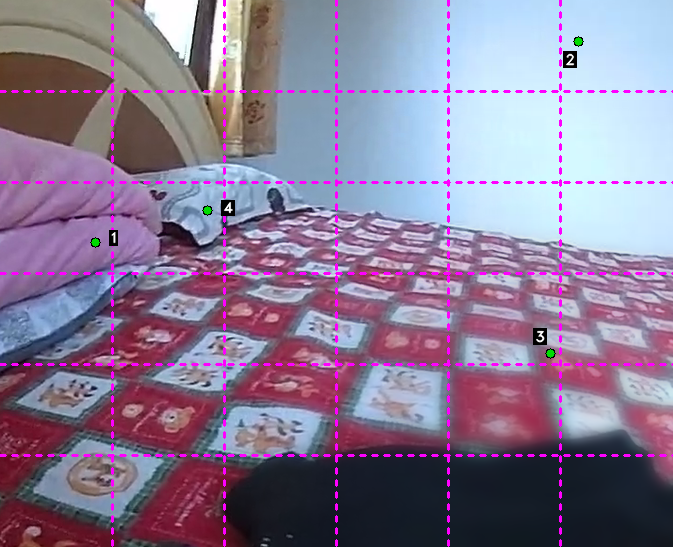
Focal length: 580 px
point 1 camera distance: 661 mm
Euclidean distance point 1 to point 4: 425 mm
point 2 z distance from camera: 2146 mm
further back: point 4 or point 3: point 4
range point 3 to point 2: 1983 mm
